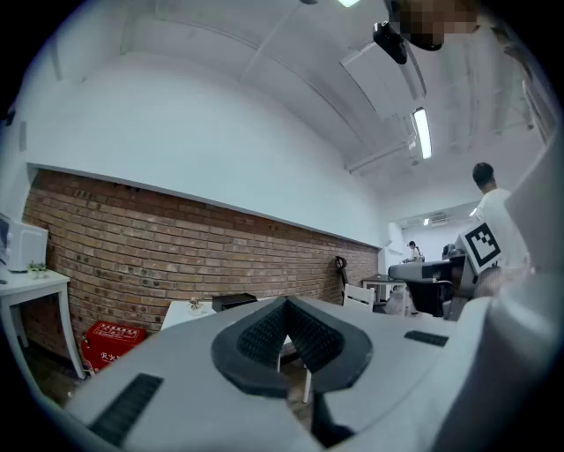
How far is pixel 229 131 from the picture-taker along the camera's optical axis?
965 mm

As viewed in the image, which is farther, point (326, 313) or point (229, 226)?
point (229, 226)

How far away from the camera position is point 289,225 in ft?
4.436

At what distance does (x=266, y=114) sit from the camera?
4.216ft

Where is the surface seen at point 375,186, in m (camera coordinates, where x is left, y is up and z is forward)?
(-2.554, 1.105, 3.150)

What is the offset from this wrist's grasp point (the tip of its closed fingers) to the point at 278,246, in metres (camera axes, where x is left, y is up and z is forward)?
(0.046, -0.133, 1.116)

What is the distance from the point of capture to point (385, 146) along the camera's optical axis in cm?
211.5

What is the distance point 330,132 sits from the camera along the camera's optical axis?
1941mm

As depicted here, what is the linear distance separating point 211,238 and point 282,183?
0.779 m

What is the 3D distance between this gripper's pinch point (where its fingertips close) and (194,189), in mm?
908

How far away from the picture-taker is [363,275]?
7.262 feet

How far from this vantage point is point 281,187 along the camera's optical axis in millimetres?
1197

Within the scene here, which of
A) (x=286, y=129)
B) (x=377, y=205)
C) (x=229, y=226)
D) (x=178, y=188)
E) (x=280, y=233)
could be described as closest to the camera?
(x=178, y=188)

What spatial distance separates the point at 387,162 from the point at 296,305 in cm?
356.1

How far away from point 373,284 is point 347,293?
164.7 centimetres

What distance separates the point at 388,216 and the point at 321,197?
110.37 inches

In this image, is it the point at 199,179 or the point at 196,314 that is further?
the point at 199,179

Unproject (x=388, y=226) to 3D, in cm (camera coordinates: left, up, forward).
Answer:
(-276.3, 1.0, 296.7)

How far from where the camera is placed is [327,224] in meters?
1.519

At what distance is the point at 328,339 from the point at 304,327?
0.024 meters

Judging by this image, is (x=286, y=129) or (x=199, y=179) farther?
(x=286, y=129)

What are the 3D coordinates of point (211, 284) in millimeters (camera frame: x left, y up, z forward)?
(498, -406, 825)

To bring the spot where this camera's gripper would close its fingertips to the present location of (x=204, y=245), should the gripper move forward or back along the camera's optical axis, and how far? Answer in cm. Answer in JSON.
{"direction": "forward", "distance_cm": 74.4}

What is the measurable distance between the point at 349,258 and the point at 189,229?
2.118 metres

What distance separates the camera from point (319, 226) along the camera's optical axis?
142.0 centimetres

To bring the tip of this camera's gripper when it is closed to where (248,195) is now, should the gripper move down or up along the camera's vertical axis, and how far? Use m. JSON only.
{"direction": "up", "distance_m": 0.291}

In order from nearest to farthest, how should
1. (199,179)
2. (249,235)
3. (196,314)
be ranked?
1. (196,314)
2. (199,179)
3. (249,235)
